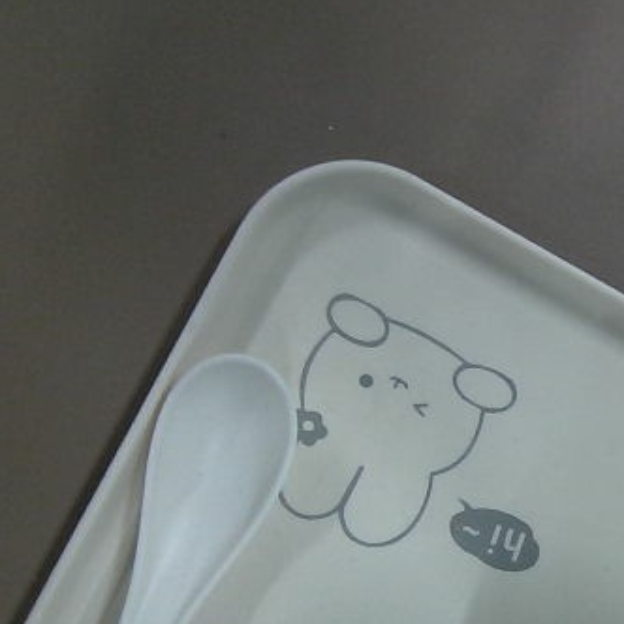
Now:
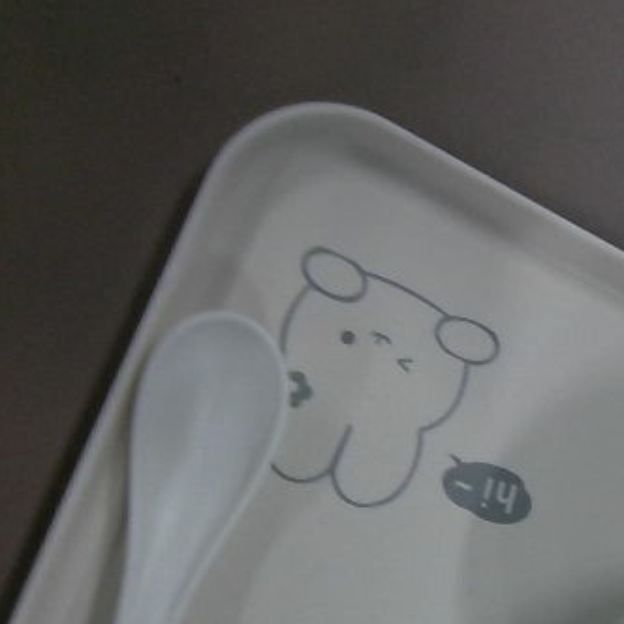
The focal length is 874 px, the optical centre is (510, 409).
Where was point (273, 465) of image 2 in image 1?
[283, 500]
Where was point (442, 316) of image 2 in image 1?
[461, 363]
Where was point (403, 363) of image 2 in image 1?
[418, 408]
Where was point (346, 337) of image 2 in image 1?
[365, 380]
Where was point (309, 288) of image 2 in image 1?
[332, 332]
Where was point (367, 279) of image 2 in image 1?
[390, 325]
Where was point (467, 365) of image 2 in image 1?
[482, 412]
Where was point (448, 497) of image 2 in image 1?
[454, 541]
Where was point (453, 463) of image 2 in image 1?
[462, 507]
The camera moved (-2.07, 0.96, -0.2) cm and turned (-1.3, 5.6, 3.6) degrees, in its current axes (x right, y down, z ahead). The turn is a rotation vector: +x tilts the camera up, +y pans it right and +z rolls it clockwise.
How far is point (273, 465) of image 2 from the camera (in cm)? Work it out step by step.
In image 1: (283, 500)
Lens distortion: small
Without the rotation = (283, 500) rotated by (1.3, -5.6, -3.6) degrees = (196, 500)
Shift in x = 196 - 273 = -77 px
Pixels from centre = 196 - 510 = -314 px
Depth = (focal length * move right - pixels from centre * move ahead) / shift = (874 * (-2.07) - (-314) * (-0.2)) / (-77) = (-1809.18 - 62.8) / (-77) = -1871.98 / (-77) = 24.3 cm
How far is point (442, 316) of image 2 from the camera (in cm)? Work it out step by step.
In image 1: (461, 363)
Lens distortion: small
Without the rotation = (461, 363) rotated by (1.3, -5.6, -3.6) degrees = (371, 348)
Shift in x = 371 - 442 = -71 px
Pixels from centre = 371 - 510 = -139 px
Depth = (focal length * move right - pixels from centre * move ahead) / shift = (874 * (-2.07) - (-139) * (-0.2)) / (-71) = (-1809.18 - 27.8) / (-71) = -1836.98 / (-71) = 25.9 cm
